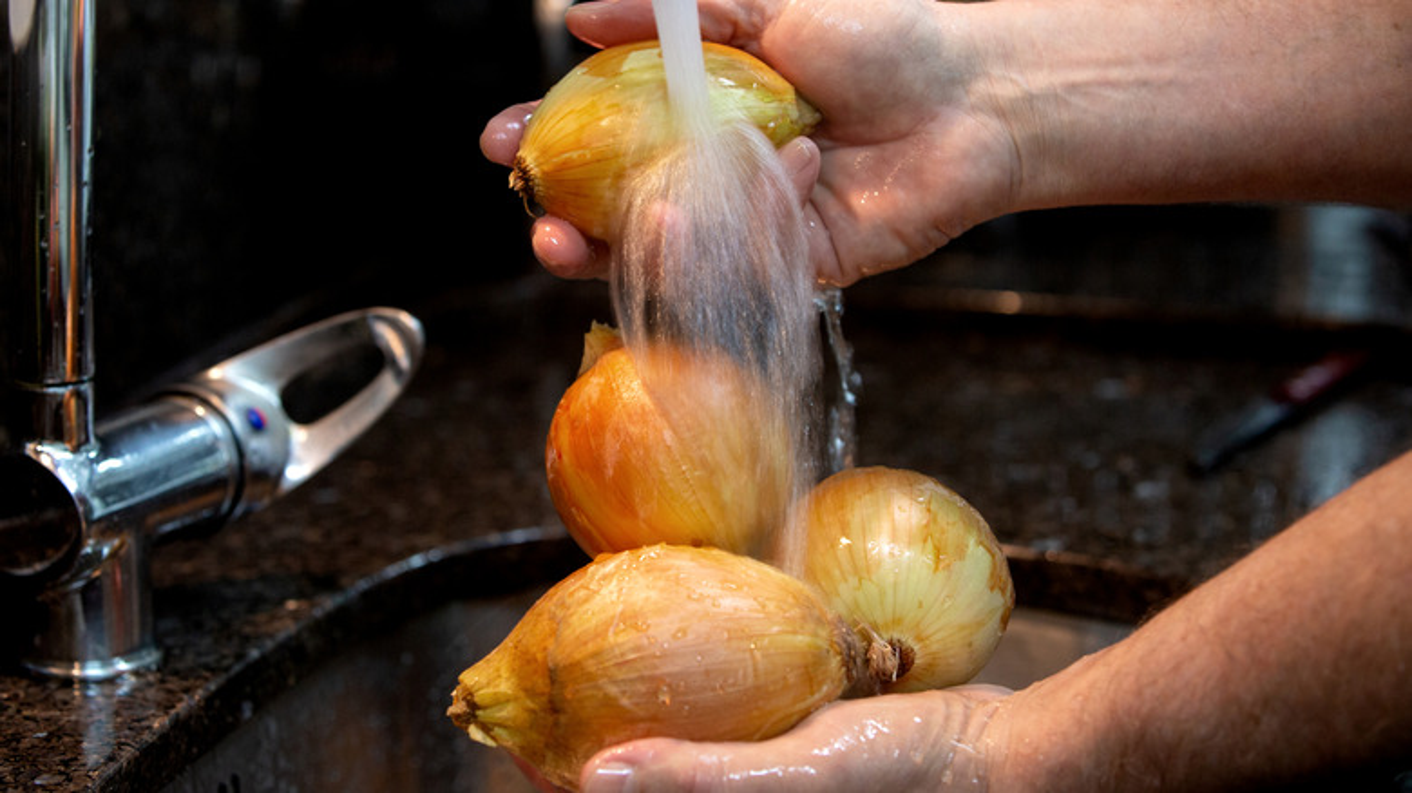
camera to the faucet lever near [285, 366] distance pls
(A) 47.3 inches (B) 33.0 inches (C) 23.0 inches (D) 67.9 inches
B
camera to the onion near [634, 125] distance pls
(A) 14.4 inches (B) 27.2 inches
B
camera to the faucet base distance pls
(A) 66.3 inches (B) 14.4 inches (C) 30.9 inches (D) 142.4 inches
C
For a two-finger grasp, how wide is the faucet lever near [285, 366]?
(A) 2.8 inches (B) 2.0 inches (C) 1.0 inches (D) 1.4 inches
B
